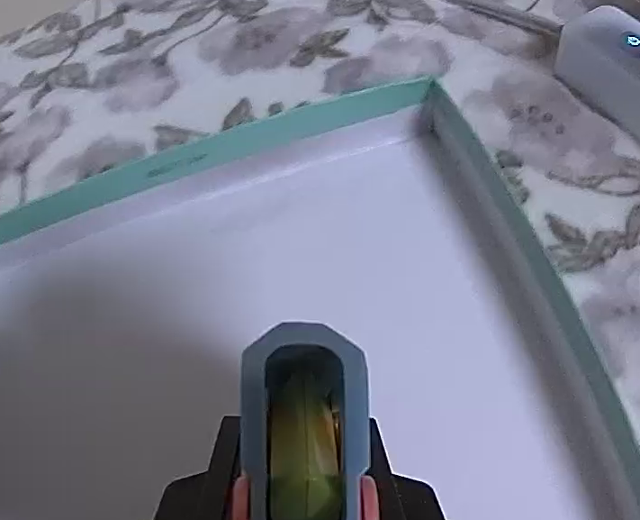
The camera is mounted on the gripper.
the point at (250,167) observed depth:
0.237 meters
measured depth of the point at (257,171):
0.239 meters
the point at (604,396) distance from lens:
0.151 meters
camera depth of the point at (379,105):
0.231 meters
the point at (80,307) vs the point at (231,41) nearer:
The point at (80,307)
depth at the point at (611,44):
0.231 meters
